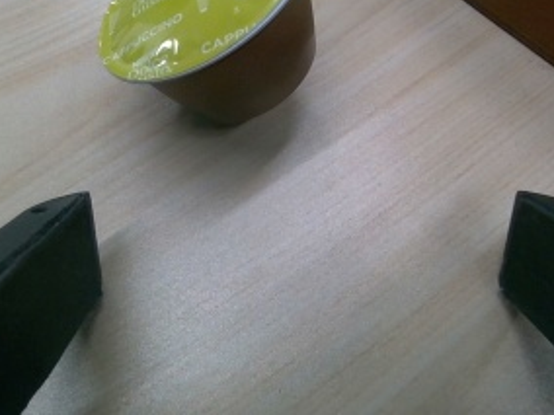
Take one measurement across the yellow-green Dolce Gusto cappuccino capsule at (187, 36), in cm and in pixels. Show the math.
Real span ≈ 5.1 cm
Endpoints: (100, 36), (313, 36)
Apparent span = 313 - 100 = 213 px
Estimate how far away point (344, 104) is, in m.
0.125
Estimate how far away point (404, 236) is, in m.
0.107
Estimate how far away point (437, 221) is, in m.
0.109
